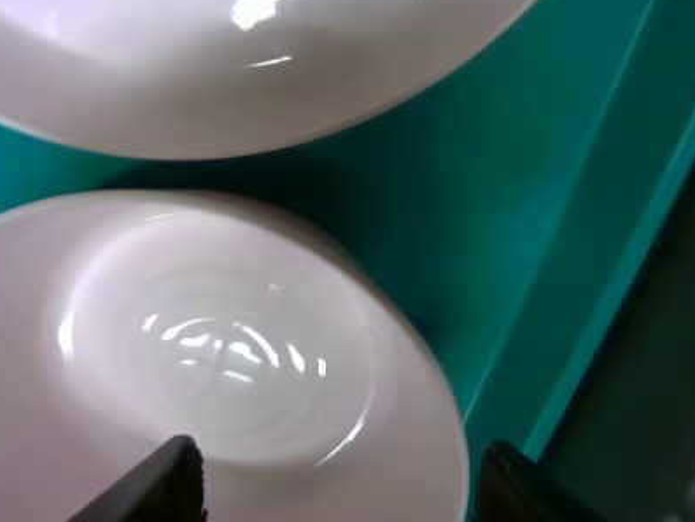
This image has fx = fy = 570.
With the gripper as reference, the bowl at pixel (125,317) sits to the left.
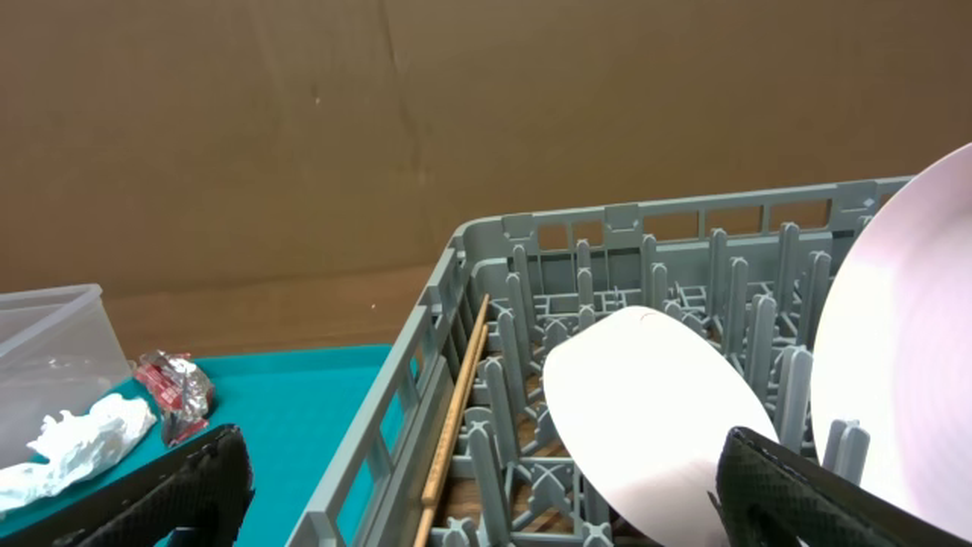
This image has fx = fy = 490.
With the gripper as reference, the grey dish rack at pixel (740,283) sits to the right.
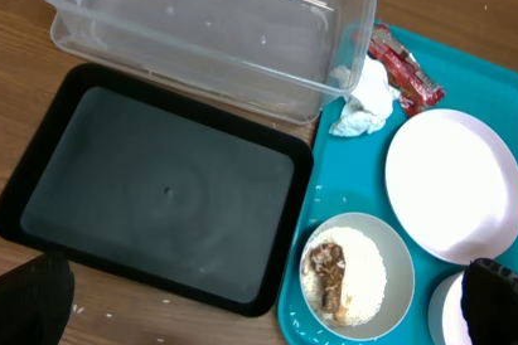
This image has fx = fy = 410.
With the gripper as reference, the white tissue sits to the right.
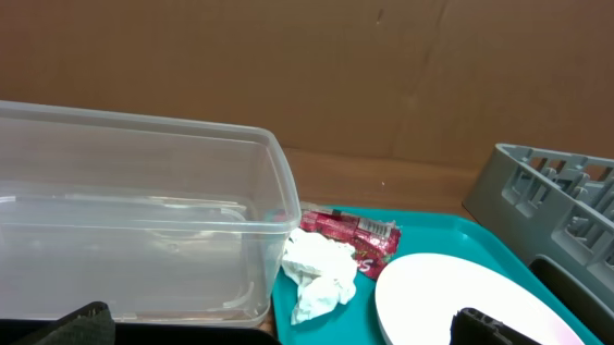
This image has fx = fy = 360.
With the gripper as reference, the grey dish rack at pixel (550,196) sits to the right.
